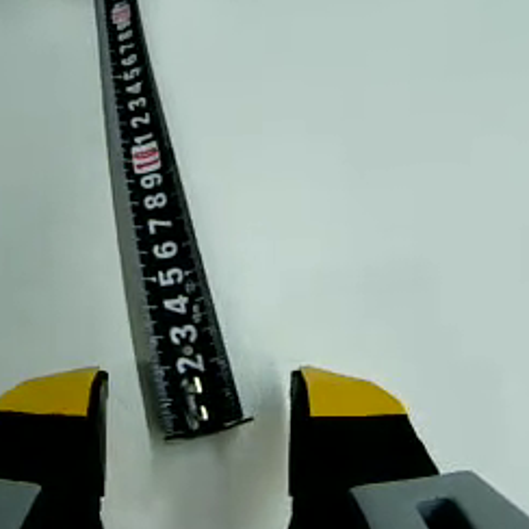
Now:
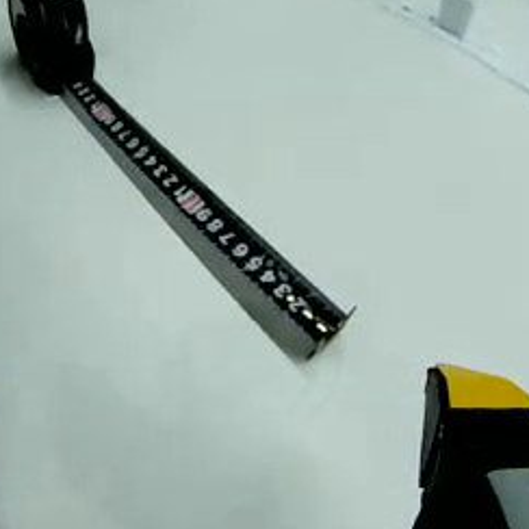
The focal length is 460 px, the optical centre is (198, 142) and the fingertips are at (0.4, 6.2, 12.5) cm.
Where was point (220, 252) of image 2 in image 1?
[137, 242]
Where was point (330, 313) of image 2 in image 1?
[224, 401]
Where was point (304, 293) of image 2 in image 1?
[208, 353]
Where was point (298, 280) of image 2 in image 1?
[210, 330]
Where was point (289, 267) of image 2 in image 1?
[209, 306]
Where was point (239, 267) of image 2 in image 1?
[146, 275]
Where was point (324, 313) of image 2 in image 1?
[217, 397]
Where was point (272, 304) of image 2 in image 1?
[154, 350]
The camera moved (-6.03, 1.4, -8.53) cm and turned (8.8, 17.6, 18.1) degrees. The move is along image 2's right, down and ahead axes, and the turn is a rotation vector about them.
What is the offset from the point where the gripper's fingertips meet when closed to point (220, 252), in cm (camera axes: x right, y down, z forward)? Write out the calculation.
Match in image 1: (137, 242)
Lens distortion: small
With the camera's turn undone = (137, 242) rotated by (-8.8, -17.6, -18.1) degrees = (30, 371)
Shift in x = 30 − 220 = -190 px
Pixels from centre = 30 − 198 = -168 px
Depth = (focal length × move right − pixels from centre × move ahead) ÷ shift = (460 × (-6.03) − (-168) × (-8.53)) ÷ (-190) = (-2773.8 − 1433.04) ÷ (-190) = -4206.84 ÷ (-190) = 22.1 cm
Right of the camera = (x − centre x) × depth ÷ focal length = (220 − 198) × 22.1 ÷ 460 = 1.1 cm
Down from the camera = (y − centre y) × depth ÷ focal length = (252 − 142) × 22.1 ÷ 460 = 5.3 cm
From the fingertips = (right, down, depth) − fingertips = (1.1, 5.3, 22.1) − (0.4, 6.2, 12.5) = (0.7, -0.9, 9.6) cm
Would closing now pinch that exact spot? no
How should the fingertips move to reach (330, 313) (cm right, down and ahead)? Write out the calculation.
Match in image 1: (224, 401)
Lens distortion: large, but it mostly cancels out here
With the camera's turn undone = (224, 401) rotated by (-8.8, -17.6, -18.1) degrees = (179, 503)
Shift in y = 503 − 313 = 190 px
Pixels from centre = 503 − 142 = 361 px
Depth = (focal length × move down − pixels from centre × move ahead) ÷ shift = (460 × 1.4 − 361 × (-8.53)) ÷ 190 = (644 − (-3079.33)) ÷ 190 = 3723.33 ÷ 190 = 19.6 cm
Right of the camera ≈ 6.1 cm
Down from the camera ≈ 7.9 cm
From the fingertips = (right, down, depth) − fingertips = (6.1, 7.9, 19.6) − (0.4, 6.2, 12.5) = (5.7, 1.7, 7.1) cm
Would closing now pinch that exact spot? no
